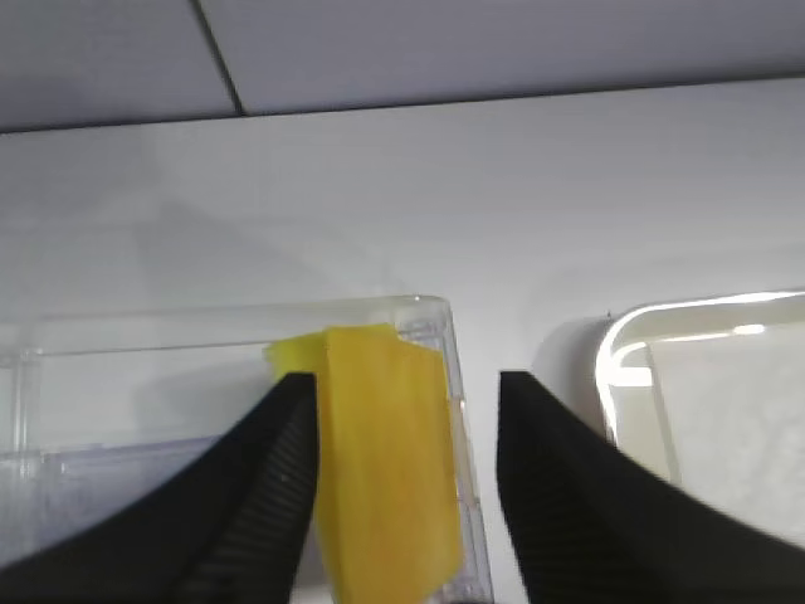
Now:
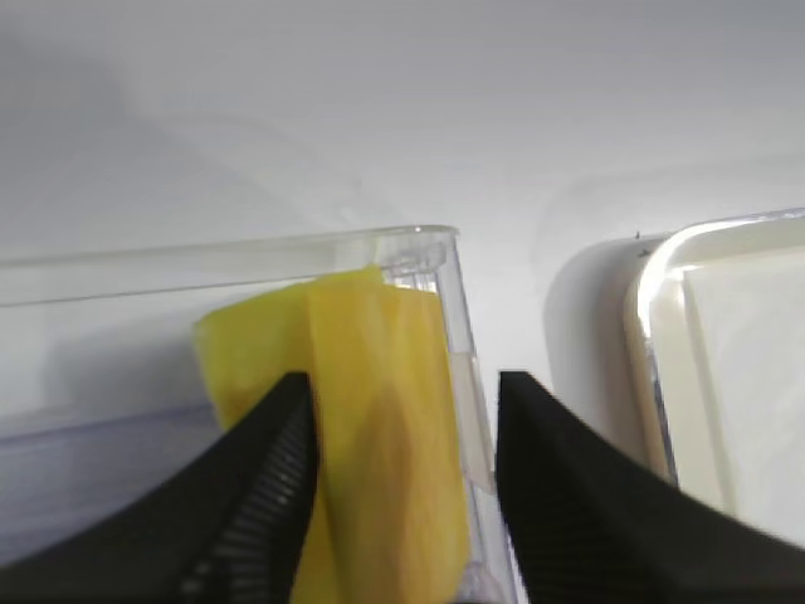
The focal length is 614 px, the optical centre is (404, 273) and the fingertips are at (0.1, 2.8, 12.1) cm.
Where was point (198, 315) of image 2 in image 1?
[260, 361]
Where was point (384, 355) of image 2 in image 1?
[389, 391]
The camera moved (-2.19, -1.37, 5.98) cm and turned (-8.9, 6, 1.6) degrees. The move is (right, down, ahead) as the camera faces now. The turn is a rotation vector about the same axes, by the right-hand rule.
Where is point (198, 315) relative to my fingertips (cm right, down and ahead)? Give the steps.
In image 1: (260, 361)
Lens distortion: small
With the camera's turn undone = (260, 361) rotated by (8.9, -6, -1.6) degrees = (193, 271)
Disparity in y = 271 - 315 = -44 px
Pixels from centre = 271 - 273 = -2 px
Depth = (focal length * move down - pixels from centre * move ahead) / disparity = (614 * (-1.37) - (-2) * 5.98) / (-44) = (-841.18 - (-11.96)) / (-44) = -829.22 / (-44) = 18.8 cm
Right of the camera = (x - centre x) * depth / focal length = (198 - 404) * 18.8 / 614 = -6.3 cm
Down from the camera = (y - centre y) * depth / focal length = (315 - 273) * 18.8 / 614 = 1.3 cm
Offset = (right, down, depth) - fingertips = (-6.3, 1.3, 18.8) - (0.1, 2.8, 12.1) = (-6.4, -1.5, 6.7) cm
If I closed now, would that point be between the fingertips? no
